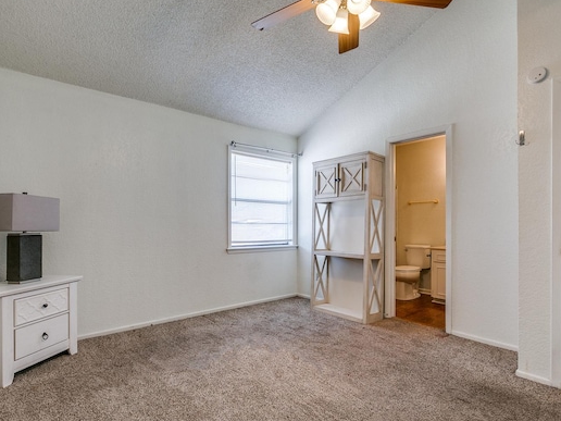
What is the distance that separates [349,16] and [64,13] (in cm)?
210

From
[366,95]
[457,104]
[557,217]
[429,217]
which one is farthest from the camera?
[429,217]

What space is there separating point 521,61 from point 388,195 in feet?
5.82

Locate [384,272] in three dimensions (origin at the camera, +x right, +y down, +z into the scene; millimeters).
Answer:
(1196, 718, 3948)

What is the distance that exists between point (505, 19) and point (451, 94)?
2.29ft

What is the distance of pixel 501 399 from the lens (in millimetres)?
2091

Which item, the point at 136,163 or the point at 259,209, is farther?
the point at 259,209

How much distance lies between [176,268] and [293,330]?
57.7 inches

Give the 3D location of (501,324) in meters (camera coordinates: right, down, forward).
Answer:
(1.95, 1.01, 3.03)

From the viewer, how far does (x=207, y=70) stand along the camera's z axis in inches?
136

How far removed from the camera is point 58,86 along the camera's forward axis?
3113 mm

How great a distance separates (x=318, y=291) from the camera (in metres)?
4.56

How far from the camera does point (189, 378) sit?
2.37 m

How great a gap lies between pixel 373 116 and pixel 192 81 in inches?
82.2

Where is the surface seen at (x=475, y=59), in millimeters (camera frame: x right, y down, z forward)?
(1822, -1410, 3257)

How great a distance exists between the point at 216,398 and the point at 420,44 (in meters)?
3.83

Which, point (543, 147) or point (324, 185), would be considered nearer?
point (543, 147)

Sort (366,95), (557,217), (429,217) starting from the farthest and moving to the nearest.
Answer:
(429,217), (366,95), (557,217)

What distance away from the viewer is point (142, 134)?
3.62m

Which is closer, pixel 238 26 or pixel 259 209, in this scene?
pixel 238 26

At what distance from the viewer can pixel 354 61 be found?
154 inches

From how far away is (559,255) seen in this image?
88.5 inches

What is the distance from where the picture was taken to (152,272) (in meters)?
3.64
